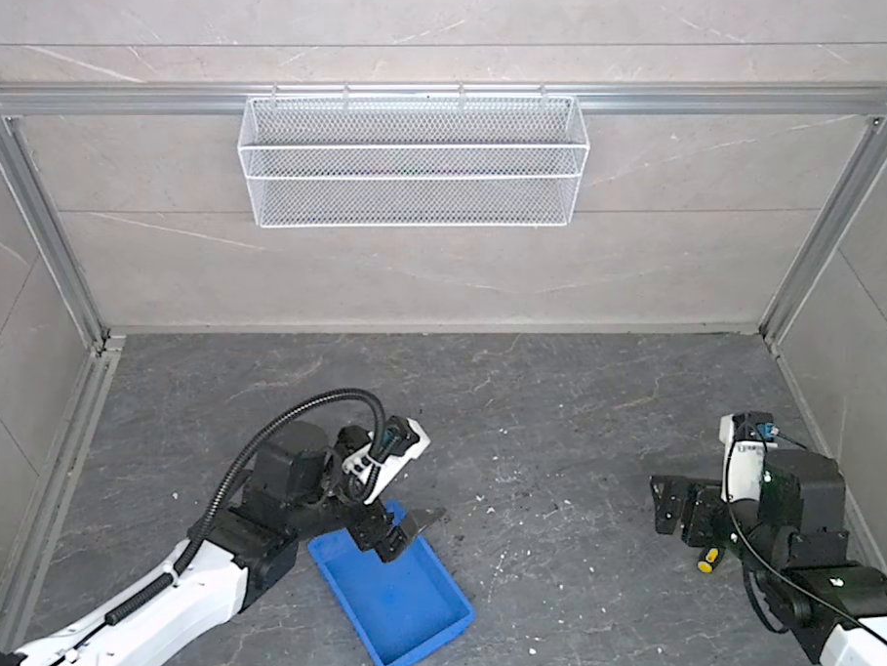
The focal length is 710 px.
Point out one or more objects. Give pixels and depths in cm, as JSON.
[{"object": "white wire mesh basket", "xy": [297, 173], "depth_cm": 95.9}]
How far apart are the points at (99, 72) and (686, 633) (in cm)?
104.2
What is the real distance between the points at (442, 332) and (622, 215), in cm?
34.8
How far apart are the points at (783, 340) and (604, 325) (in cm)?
32.3
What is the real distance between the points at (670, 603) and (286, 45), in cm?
87.0
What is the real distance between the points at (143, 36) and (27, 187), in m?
0.290
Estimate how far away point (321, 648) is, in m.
0.885
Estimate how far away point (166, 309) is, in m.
1.239
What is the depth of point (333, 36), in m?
0.890
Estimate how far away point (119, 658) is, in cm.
47.5
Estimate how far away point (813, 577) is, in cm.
57.6
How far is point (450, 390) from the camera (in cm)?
115.6
